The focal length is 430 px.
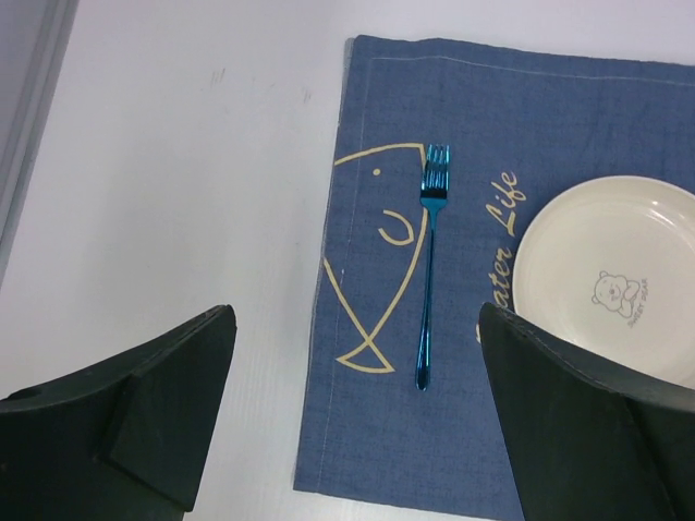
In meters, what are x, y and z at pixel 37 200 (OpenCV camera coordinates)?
(-0.299, -0.058, 0.410)

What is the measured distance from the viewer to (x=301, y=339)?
37.3 cm

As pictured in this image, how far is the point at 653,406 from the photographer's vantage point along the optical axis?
0.06 metres

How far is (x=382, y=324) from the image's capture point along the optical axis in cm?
36.8

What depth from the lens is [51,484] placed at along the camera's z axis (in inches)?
2.55

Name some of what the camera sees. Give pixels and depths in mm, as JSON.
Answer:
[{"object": "fork", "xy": [429, 273], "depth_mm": 374}]

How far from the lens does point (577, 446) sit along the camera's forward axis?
0.273 ft

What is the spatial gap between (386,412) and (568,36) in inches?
15.56

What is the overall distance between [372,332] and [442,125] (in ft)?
0.66

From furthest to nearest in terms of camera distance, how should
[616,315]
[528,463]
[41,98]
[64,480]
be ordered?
[41,98]
[616,315]
[528,463]
[64,480]

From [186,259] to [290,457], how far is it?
7.73 inches

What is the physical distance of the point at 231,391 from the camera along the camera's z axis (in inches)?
14.51

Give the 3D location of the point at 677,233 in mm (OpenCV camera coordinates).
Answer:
(287, -23, 363)

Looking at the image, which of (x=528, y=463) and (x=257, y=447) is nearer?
(x=528, y=463)

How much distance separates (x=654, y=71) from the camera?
395 millimetres

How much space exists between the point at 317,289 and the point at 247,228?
8.7 cm

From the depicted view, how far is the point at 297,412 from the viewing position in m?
0.36

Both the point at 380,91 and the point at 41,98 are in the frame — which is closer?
the point at 380,91
